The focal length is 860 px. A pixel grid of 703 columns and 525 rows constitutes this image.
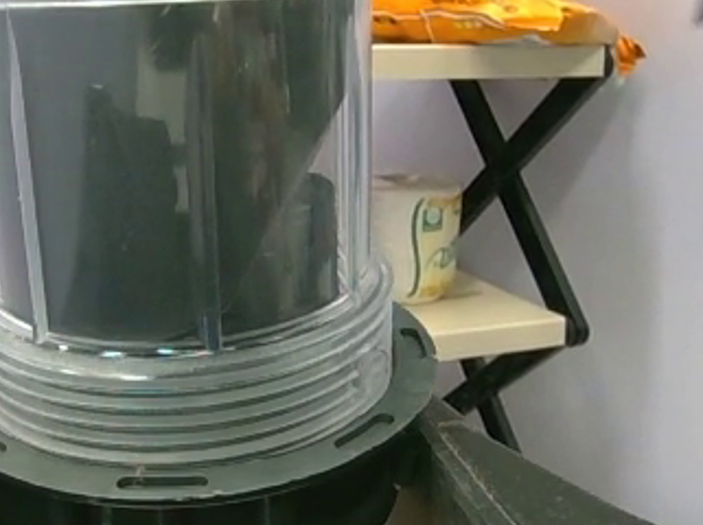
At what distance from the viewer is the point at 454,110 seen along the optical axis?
0.83 metres

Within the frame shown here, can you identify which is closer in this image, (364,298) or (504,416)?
(364,298)

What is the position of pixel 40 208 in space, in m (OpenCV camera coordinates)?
(-0.034, -0.006, 0.090)

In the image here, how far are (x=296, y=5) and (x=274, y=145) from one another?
0.60 inches

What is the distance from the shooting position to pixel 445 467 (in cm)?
10.4

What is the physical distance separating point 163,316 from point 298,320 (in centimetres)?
1.6

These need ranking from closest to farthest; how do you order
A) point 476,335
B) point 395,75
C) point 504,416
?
point 395,75 < point 476,335 < point 504,416

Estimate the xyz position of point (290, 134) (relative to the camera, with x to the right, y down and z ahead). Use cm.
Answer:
(-0.7, -1.4, 9.5)

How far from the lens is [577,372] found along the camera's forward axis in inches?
33.45

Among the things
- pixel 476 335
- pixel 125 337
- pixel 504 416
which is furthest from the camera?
pixel 504 416

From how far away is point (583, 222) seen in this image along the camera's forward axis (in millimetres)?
810

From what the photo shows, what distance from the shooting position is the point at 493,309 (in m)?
0.70

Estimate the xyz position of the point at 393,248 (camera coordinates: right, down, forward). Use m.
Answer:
(0.032, -0.011, 0.701)

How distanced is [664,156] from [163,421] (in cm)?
72.7

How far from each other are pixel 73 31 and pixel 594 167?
2.466ft

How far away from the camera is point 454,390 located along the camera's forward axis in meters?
0.84

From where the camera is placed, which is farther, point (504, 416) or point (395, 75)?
point (504, 416)

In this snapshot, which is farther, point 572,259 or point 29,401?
point 572,259

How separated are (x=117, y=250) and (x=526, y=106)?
0.70 m

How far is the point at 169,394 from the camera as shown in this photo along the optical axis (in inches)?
3.63

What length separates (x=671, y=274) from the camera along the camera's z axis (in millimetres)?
778

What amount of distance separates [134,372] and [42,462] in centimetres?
1.6

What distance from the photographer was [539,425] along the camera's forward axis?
2.894ft
